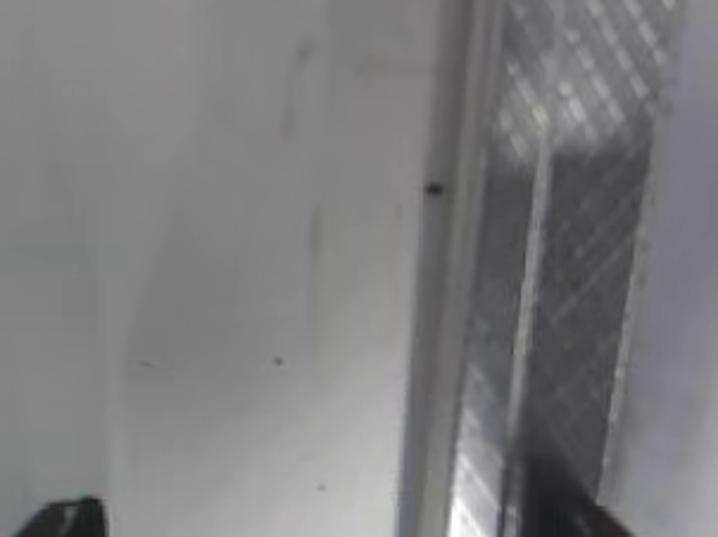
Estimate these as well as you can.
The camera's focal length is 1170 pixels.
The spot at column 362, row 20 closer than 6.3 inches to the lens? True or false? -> True
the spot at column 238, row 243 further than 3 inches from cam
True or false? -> True
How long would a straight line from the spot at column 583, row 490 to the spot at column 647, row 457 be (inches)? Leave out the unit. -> 0.3
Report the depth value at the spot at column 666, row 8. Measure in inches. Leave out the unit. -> 4.0
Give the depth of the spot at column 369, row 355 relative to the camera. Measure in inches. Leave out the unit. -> 4.4
